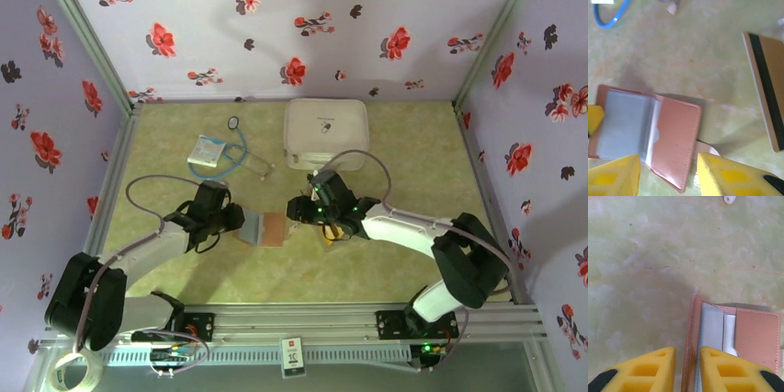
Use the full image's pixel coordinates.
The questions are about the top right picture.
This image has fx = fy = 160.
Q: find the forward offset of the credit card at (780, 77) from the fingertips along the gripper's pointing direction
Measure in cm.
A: About 4.6 cm.
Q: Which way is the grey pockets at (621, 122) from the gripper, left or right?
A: Left.
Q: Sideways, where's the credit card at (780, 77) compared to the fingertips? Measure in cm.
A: Right by 8.6 cm.
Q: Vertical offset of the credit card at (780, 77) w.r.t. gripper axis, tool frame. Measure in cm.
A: Up by 3.6 cm.
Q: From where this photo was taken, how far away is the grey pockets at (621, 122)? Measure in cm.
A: About 21.9 cm.
